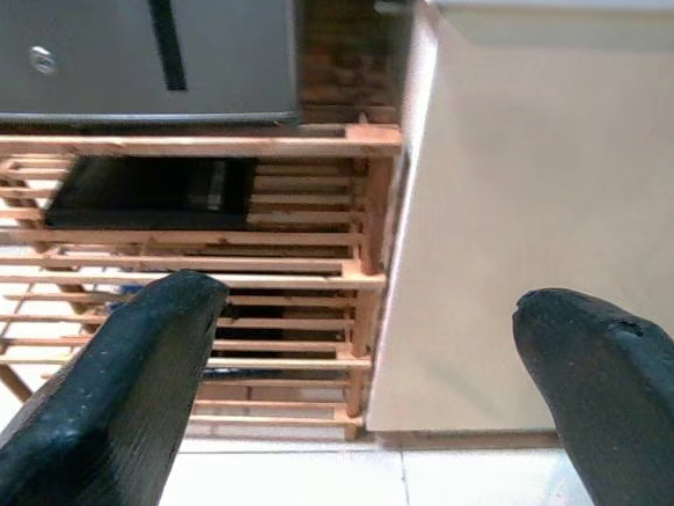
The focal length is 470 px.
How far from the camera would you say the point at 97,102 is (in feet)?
1.251

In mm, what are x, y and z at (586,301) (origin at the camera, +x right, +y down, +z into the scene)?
(44, 9, 83)

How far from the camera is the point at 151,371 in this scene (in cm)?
6.7

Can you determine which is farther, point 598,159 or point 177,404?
point 598,159

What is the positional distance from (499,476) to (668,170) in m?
0.600

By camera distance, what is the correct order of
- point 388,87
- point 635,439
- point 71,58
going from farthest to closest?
point 388,87, point 71,58, point 635,439

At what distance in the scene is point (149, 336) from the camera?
6.9cm

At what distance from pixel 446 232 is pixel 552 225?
0.317 ft

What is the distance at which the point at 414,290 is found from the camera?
0.508 meters

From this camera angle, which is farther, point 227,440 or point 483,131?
point 227,440

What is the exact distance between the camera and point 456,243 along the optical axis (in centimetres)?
45.1

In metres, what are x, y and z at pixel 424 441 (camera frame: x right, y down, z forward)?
(0.156, 0.337, 0.835)

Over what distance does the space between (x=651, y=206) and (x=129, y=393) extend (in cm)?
47.3

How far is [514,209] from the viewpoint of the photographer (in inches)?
16.39

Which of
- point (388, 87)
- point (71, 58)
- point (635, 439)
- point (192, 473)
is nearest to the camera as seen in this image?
point (635, 439)

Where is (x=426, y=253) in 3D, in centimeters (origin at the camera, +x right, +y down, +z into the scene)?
(8.8, 0.0, 46.2)

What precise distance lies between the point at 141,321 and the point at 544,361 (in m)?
0.074

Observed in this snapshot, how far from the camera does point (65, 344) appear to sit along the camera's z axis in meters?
0.736

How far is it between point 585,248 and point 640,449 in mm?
435

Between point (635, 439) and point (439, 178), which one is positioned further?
point (439, 178)

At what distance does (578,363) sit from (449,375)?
613 mm

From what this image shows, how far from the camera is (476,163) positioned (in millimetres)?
380

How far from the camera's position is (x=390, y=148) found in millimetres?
406
